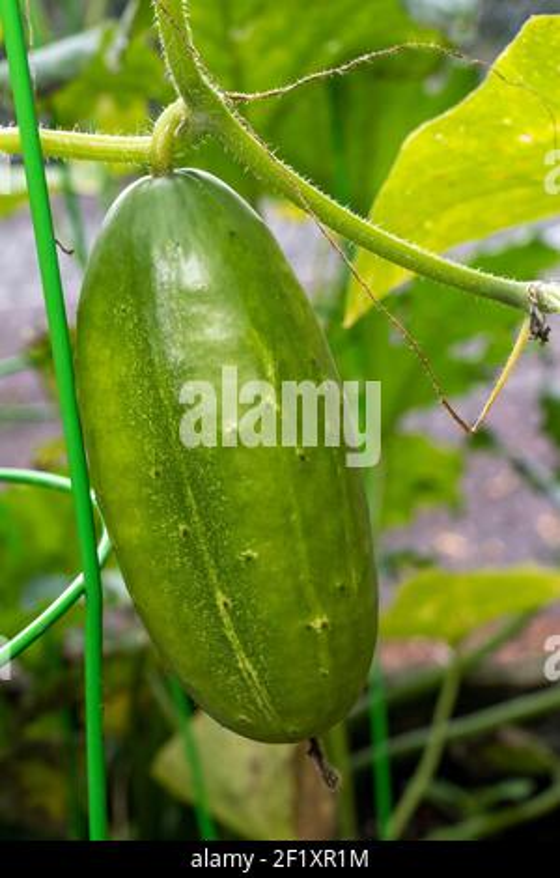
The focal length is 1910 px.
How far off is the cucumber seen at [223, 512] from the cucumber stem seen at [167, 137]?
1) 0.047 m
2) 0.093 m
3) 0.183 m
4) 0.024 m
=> 2
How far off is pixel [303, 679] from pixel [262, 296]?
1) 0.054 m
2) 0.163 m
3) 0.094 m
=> 3
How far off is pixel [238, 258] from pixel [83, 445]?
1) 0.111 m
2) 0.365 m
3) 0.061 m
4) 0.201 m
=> 3
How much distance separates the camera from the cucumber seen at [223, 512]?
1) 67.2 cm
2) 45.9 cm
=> 2
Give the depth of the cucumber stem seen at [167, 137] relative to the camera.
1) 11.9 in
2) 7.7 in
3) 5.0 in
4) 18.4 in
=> 4
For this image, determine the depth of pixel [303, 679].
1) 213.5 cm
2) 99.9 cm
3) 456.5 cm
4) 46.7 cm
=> 4
